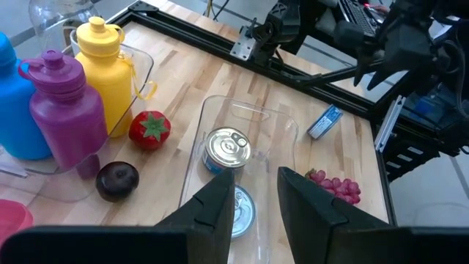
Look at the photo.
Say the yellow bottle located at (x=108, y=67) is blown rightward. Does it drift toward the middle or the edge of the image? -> The middle
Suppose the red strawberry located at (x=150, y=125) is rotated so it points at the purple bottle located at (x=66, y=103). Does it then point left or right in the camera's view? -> Left
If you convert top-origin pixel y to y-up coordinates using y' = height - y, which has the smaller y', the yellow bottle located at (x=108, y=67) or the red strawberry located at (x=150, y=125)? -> The red strawberry
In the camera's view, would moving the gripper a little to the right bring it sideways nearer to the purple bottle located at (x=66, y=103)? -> No
